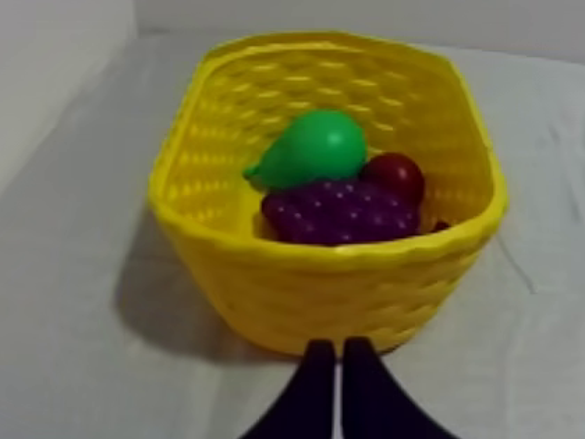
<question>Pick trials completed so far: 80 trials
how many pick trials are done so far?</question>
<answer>80 trials have been completed so far.</answer>
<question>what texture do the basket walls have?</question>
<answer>Woven-look pattern</answer>
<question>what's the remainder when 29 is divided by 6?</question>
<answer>The remainder is 5.</answer>
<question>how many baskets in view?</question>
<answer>One basket</answer>
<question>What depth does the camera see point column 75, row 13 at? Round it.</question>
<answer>Depth: 55 centimetres.</answer>
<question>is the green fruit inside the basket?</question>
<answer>Yes, the green fruit is inside the basket.</answer>
